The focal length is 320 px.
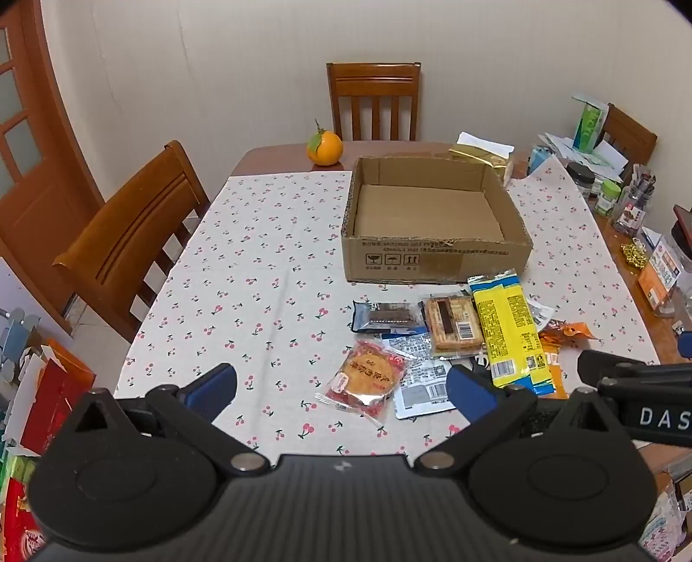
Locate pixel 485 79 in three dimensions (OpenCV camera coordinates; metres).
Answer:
(0.629, -0.926, 1.090)

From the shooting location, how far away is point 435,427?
0.990ft

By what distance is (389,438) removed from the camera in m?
0.299

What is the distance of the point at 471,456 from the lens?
6.0 centimetres

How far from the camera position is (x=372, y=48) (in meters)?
1.056

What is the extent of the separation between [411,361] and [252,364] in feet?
0.606

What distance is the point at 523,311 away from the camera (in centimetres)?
34.1

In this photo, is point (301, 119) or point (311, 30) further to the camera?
point (301, 119)

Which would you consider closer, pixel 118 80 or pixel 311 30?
pixel 311 30

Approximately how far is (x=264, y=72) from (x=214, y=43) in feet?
0.945

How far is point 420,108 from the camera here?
48.96 inches

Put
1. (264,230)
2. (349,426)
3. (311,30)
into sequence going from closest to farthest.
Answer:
(349,426) < (264,230) < (311,30)

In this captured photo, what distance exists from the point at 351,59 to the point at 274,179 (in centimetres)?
87.2

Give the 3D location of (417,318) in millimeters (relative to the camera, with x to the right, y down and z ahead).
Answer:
(91, 34, 382)

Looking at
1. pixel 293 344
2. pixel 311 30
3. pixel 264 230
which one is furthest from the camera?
pixel 311 30

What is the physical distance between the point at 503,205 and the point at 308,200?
35.0cm

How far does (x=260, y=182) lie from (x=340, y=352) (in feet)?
1.481

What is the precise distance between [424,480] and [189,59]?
5.470ft

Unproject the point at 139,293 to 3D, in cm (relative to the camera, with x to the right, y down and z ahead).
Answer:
(-37.3, 0.5, 51.1)

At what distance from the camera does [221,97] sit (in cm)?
123.6

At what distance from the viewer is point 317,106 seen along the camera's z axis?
4.187 feet

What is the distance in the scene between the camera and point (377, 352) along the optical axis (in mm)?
348

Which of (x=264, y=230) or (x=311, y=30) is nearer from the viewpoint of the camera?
(x=264, y=230)
